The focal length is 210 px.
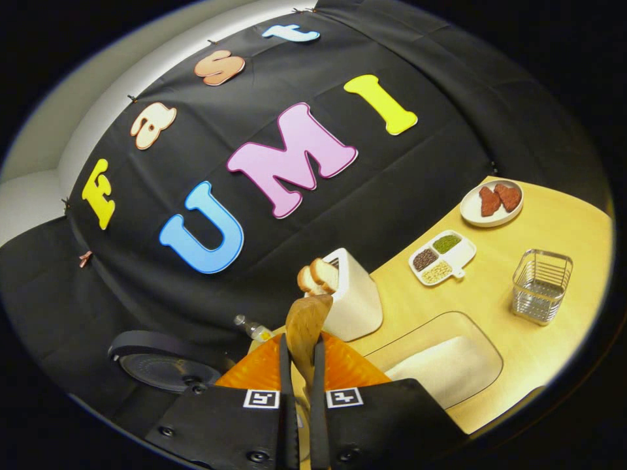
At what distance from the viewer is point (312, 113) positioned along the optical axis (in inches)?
22.72

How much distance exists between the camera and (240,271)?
70.7cm

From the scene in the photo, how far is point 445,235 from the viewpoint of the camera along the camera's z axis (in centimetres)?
49.6

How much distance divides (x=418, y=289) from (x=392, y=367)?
0.748 feet

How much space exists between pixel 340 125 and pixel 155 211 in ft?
2.46

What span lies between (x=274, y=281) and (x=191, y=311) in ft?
1.21

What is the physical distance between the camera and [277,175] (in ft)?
2.07

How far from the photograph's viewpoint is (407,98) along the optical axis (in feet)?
1.82

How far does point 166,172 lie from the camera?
0.60 meters

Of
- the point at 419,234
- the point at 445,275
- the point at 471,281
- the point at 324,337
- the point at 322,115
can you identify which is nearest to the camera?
the point at 324,337

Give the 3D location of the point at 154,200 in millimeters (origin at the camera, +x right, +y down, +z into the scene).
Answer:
(-597, -156, 612)

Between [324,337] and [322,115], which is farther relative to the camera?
[322,115]

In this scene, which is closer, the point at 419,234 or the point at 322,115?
the point at 322,115

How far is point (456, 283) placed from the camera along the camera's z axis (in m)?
0.36

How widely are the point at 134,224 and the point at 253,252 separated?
547 millimetres

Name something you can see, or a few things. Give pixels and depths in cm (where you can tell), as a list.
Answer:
- wire chopstick holder [541,284]
- spoon [305,323]: 11.9 cm
- white toaster [354,297]: 39.4 cm
- wooden table [567,222]

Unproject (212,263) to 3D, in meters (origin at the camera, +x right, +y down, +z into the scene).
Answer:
(-0.364, 0.116, 0.687)

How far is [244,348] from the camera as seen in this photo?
2.370 feet
